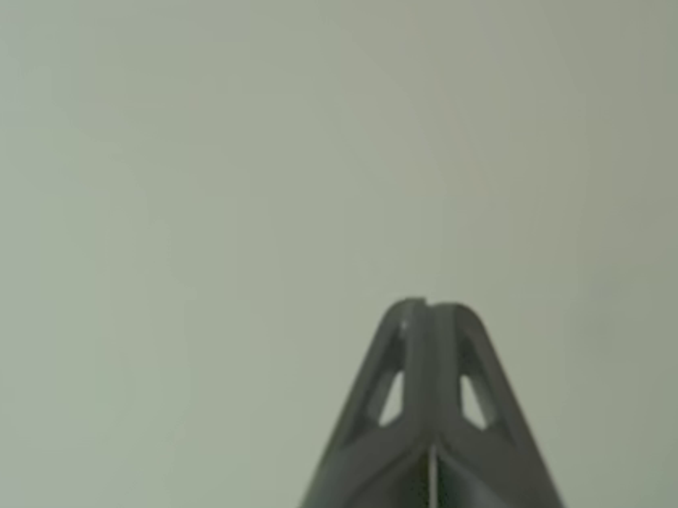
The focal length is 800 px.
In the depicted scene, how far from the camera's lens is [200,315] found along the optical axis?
70.9 centimetres

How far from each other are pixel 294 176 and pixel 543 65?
218 mm

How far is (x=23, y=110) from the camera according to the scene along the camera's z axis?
61.9 centimetres

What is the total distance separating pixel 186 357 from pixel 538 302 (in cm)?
32.3

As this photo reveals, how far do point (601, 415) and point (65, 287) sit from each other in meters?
0.518

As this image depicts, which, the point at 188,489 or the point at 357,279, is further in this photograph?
the point at 188,489

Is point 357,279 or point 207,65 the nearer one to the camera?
point 207,65

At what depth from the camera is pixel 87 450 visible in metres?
0.768

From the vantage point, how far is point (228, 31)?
23.63 inches

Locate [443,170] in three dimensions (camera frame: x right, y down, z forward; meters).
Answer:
(0.087, -0.069, 0.655)

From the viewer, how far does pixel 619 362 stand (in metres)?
0.745

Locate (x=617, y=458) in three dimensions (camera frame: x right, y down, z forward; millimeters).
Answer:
(290, 214, 802)

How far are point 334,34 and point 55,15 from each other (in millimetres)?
202

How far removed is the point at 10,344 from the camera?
27.99 inches

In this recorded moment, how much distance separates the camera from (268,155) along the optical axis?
0.645m

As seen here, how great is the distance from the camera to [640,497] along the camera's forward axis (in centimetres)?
82.9

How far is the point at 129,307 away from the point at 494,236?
0.322 metres

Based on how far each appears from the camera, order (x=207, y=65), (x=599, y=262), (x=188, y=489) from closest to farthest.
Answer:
(x=207, y=65) → (x=599, y=262) → (x=188, y=489)

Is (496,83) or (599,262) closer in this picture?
(496,83)

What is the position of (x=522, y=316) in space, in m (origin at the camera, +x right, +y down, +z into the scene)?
(0.170, 0.059, 0.721)

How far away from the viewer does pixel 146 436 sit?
764 mm

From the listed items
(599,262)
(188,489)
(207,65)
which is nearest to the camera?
(207,65)

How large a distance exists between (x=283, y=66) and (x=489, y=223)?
21.8cm
